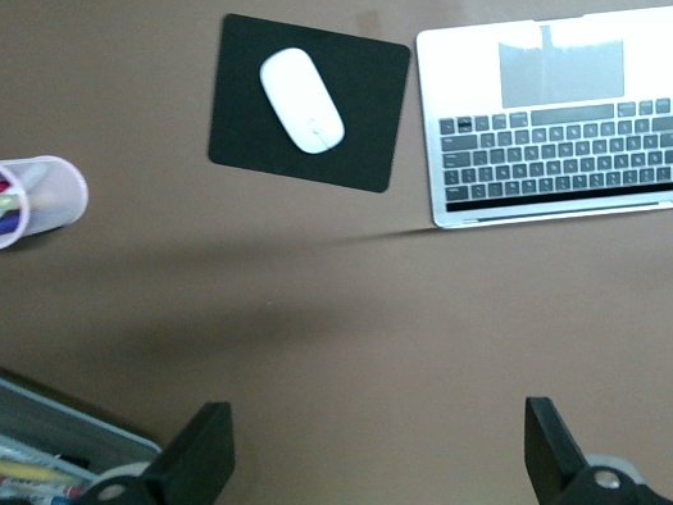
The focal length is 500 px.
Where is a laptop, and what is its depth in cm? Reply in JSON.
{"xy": [558, 118], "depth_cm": 53.8}
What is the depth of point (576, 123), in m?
0.54
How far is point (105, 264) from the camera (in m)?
0.58
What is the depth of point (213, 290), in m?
0.58
